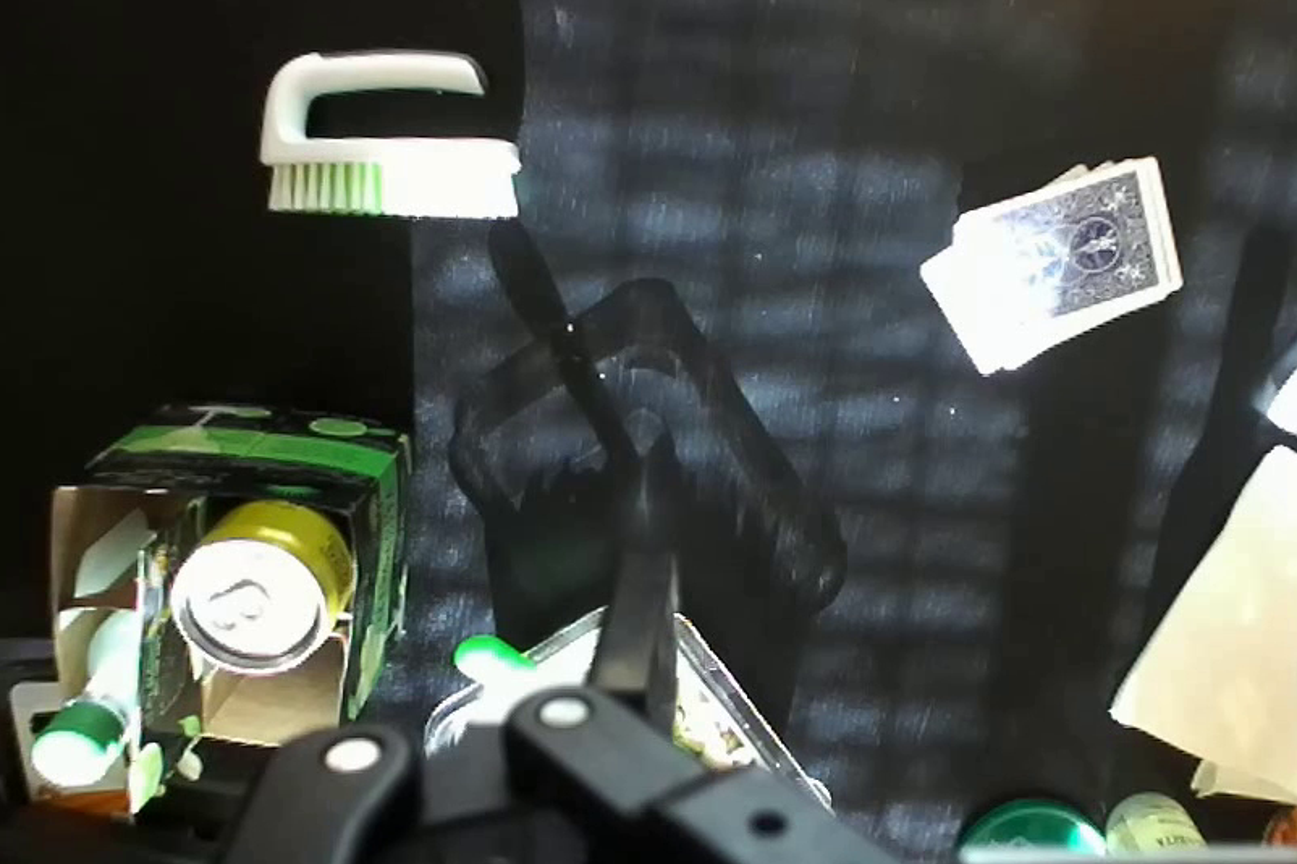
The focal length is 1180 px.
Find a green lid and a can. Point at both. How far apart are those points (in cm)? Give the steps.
Green lid: at (76, 746), depth ≈ 43.6 cm
Can: at (262, 581), depth ≈ 43.0 cm
Offset in the image plane ≈ 9.4 cm
Depth offset = 43.6 − 43.0 = 0.6 cm
Distance = √(offset in the image plane² + depth offset²) = √(9.4² + 0.6²) = 9.4 cm
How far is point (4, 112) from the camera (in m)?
0.524
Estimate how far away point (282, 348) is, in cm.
56.4
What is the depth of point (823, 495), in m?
0.605
